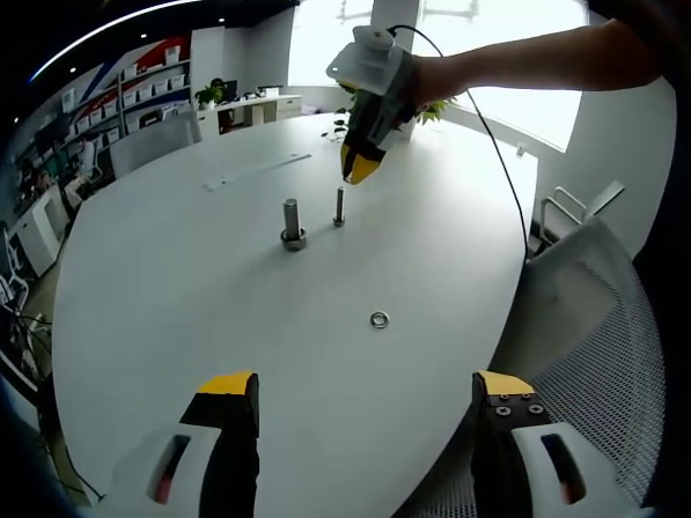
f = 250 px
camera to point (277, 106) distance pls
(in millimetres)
2292 mm
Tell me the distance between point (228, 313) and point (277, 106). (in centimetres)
278.6 cm
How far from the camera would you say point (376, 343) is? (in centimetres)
22.4 cm
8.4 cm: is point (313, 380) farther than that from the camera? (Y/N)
Y
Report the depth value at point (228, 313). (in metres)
0.238 m
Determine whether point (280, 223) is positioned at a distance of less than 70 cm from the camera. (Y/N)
Y
